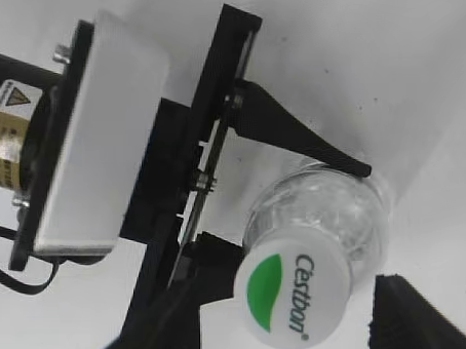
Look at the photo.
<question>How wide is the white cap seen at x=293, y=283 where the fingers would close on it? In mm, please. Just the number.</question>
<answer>31</answer>
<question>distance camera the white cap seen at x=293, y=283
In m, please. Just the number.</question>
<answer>0.132</answer>
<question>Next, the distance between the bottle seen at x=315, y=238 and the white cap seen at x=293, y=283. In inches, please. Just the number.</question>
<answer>0.5</answer>
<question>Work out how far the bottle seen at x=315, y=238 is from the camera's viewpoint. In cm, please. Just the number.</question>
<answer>13.4</answer>
